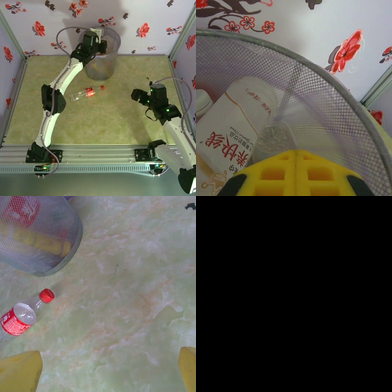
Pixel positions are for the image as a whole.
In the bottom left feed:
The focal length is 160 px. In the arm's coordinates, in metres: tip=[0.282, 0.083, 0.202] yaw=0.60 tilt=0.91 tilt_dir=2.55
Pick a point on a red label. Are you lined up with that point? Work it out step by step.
Red label: at (24, 208)
Where the gripper would land if it went straight down: (161, 357)
Error right in the picture ≈ -0.169 m
Error up in the picture ≈ 0.242 m
Picture right, in the arm's axes = (cos(yaw), sin(yaw)) = (cos(0.60), sin(0.60)) = (0.825, 0.565)
Picture up, in the arm's axes = (-sin(yaw), cos(yaw)) = (-0.565, 0.825)
Move = error right × picture right + error up × picture up = -0.169 × (0.825, 0.565) + 0.242 × (-0.565, 0.825) = (-0.276, 0.104) m
New position = tip + move = (0.282, 0.083) + (-0.276, 0.104) = (0.006, 0.187) m
Length of the move = √((-0.276)² + 0.104²) = 0.295 m
Lined up (within 0.02 m)? 0.295 ≥ 0.02, so no
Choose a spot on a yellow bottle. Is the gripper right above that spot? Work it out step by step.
Yellow bottle: at (44, 243)
Where the gripper would land if it went straight down: (161, 357)
Error right in the picture ≈ -0.193 m
Error up in the picture ≈ 0.229 m
Picture right, in the arm's axes = (cos(yaw), sin(yaw)) = (cos(0.60), sin(0.60)) = (0.825, 0.565)
Picture up, in the arm's axes = (-sin(yaw), cos(yaw)) = (-0.565, 0.825)
Move = error right × picture right + error up × picture up = -0.193 × (0.825, 0.565) + 0.229 × (-0.565, 0.825) = (-0.289, 0.080) m
New position = tip + move = (0.282, 0.083) + (-0.289, 0.080) = (-0.007, 0.163) m
Length of the move = √((-0.289)² + 0.080²) = 0.300 m
Lined up (within 0.02 m)? 0.300 ≥ 0.02, so no
